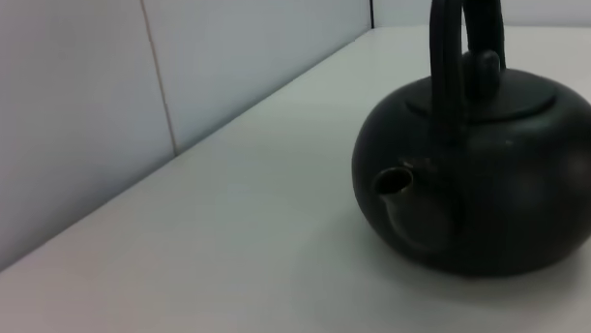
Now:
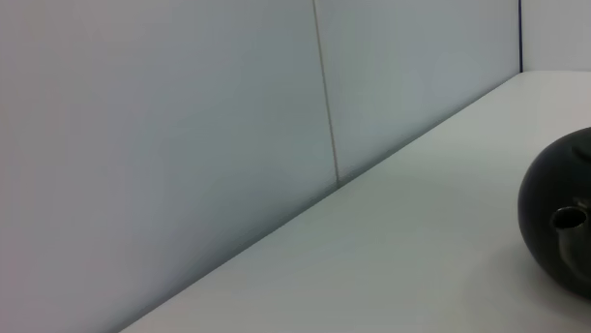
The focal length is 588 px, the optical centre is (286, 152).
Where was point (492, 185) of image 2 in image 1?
[337, 145]
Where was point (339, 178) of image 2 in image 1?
[175, 145]
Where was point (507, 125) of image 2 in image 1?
[355, 82]
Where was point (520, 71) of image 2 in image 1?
[372, 27]
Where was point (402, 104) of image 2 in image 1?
[247, 62]
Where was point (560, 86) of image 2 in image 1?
[408, 42]
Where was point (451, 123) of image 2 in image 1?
[300, 82]
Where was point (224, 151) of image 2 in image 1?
[19, 119]
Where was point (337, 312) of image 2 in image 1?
[154, 303]
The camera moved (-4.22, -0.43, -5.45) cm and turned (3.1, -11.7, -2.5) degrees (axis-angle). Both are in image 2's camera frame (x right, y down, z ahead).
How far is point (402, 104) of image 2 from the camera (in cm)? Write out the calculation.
Match in image 1: (247, 62)
Lens distortion: small
With the camera's turn undone = (247, 62) rotated by (-3.1, 11.7, 2.5) degrees = (371, 95)
Shift in x = 371 - 402 = -31 px
Pixels from centre = 371 - 286 = 85 px
Depth = (focal length · move right - pixels from centre · move ahead) / shift = (588 · (-4.22) - 85 · (-5.45)) / (-31) = (-2481.36 - (-463.25)) / (-31) = -2018.11 / (-31) = 65.1 cm
